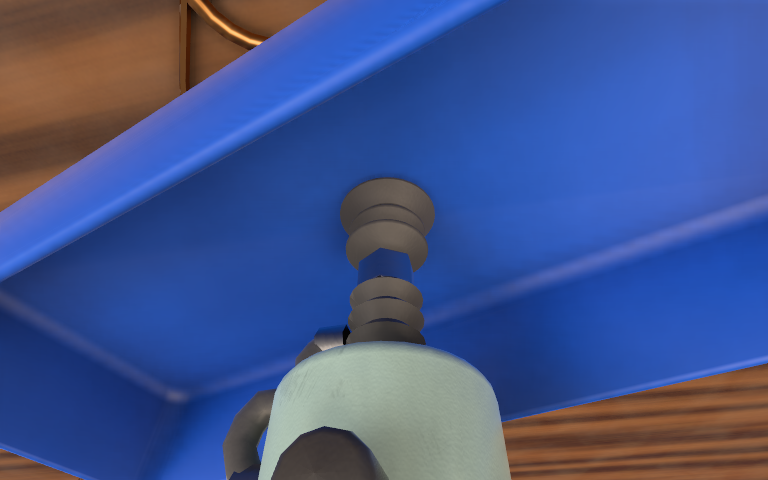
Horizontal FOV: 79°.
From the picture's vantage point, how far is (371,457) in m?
0.050

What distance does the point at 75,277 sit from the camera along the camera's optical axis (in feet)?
0.469

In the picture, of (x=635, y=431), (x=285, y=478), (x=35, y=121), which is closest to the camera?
(x=285, y=478)

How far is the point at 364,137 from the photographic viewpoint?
108mm

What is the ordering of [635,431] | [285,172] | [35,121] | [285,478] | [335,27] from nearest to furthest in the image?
[285,478], [335,27], [285,172], [35,121], [635,431]

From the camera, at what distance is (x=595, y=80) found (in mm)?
97

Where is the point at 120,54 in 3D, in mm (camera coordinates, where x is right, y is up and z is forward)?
(-124, 87, 219)

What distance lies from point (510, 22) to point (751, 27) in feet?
0.152

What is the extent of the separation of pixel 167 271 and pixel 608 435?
0.514 meters

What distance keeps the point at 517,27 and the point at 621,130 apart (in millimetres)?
36

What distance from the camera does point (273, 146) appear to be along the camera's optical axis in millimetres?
110

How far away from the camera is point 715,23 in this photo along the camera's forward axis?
89 millimetres

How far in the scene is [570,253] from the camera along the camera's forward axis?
133mm

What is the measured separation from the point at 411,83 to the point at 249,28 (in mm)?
144

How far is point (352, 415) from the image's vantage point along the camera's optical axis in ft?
0.207

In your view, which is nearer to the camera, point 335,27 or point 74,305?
point 335,27

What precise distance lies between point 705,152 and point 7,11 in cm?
27.3

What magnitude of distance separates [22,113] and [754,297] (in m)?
0.314

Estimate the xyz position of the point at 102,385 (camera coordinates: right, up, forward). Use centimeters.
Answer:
(-10.2, -5.3, 16.8)

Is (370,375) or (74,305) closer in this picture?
(370,375)

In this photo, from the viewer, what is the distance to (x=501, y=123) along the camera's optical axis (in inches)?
4.12

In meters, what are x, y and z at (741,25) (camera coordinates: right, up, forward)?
(0.069, 0.041, 0.089)

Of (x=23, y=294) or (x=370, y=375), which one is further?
(x=23, y=294)
